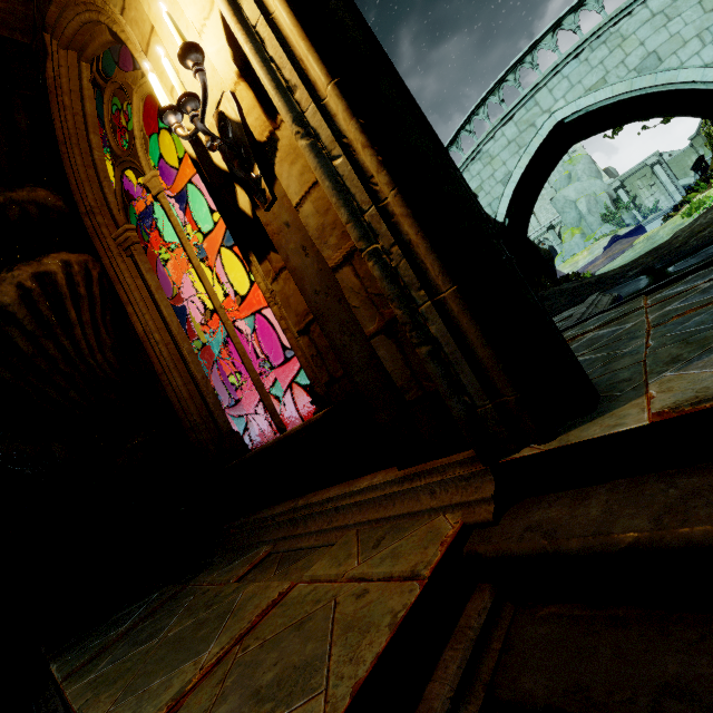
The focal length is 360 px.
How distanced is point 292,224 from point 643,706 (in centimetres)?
206

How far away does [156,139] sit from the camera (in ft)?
18.7

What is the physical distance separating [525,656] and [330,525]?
1.27m

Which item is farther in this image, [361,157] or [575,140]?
[575,140]

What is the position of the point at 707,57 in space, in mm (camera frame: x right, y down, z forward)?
(9775, -8319, 9914)

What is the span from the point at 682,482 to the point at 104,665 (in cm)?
292

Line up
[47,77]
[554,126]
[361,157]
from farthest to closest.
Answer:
[554,126] → [47,77] → [361,157]

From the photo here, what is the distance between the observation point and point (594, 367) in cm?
207

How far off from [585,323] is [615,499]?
3108mm

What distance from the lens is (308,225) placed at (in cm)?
180

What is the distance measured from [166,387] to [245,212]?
2.25 meters

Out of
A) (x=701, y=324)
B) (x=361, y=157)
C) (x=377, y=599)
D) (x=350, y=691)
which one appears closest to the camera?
(x=350, y=691)

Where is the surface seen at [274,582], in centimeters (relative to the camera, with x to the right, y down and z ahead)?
(-41, 113, 178)

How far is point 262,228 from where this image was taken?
218 centimetres

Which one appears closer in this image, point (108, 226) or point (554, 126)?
point (108, 226)

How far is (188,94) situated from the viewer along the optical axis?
1793 millimetres

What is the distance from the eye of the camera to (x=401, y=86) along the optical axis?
163 centimetres

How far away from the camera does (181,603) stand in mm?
2391

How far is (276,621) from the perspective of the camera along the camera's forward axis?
1.44 meters

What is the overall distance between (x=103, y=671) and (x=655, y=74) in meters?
16.8

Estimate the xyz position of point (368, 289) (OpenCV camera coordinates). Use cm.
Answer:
(5, -32, 168)

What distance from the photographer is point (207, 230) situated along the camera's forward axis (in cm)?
852
